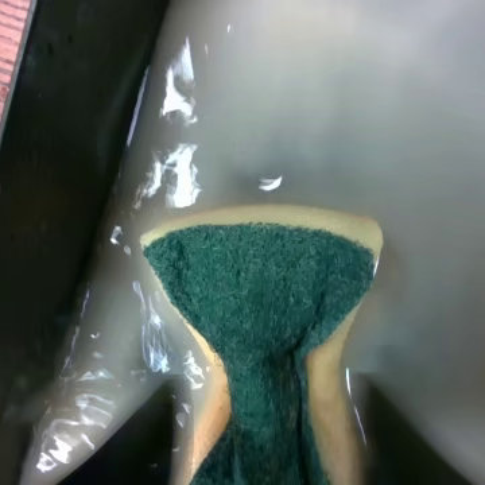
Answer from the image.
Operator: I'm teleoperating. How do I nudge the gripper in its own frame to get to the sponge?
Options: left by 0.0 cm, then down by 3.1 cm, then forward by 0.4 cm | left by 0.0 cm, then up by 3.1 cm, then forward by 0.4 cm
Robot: left by 0.0 cm, then up by 3.1 cm, then forward by 0.4 cm
